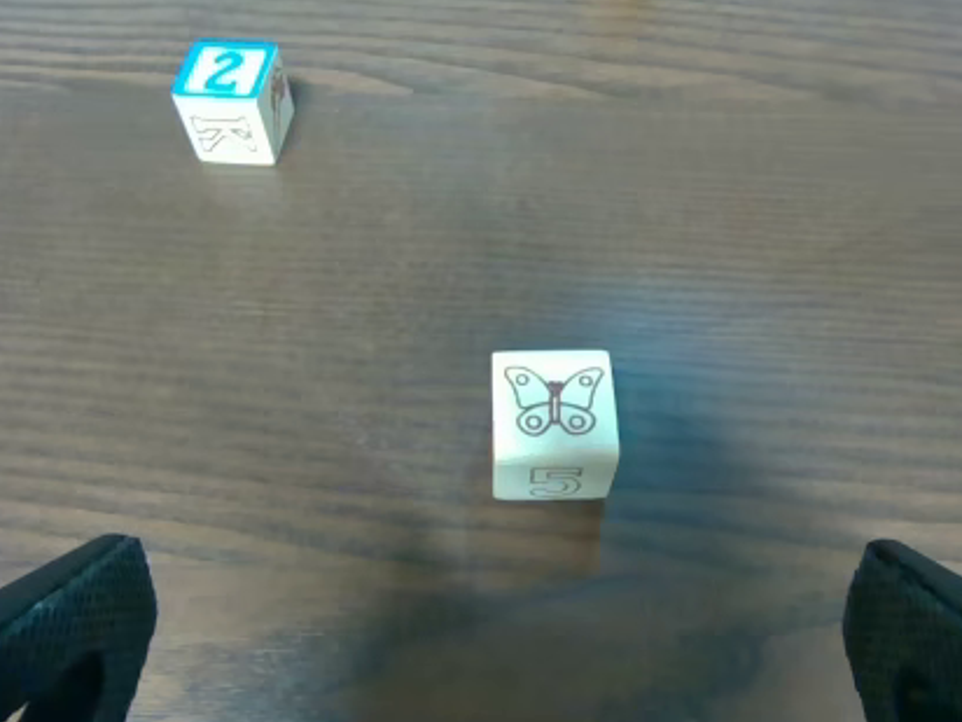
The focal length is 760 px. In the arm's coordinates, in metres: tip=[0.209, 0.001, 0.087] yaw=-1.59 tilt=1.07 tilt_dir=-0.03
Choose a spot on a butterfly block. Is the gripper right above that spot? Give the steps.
Butterfly block: at (552, 386)
Going straight down, the gripper lands at: (485, 699)
Error right in the picture ≈ 0.016 m
Error up in the picture ≈ 0.065 m
Picture right, in the arm's axes = (cos(yaw), sin(yaw)) = (cos(-1.59), sin(-1.59)) = (-0.019, -1.000)
Picture up, in the arm's axes = (-sin(yaw), cos(yaw)) = (1.000, -0.019)
Move = error right × picture right + error up × picture up = 0.016 × (-0.019, -1.000) + 0.065 × (1.000, -0.019) = (0.065, -0.017) m
Goal = tip + move = (0.209, 0.001) + (0.065, -0.017) = (0.274, -0.016) m
Length of the move = √(0.065² + (-0.017)²) = 0.067 m
Lined up (within 0.02 m)? 0.067 ≥ 0.02, so no
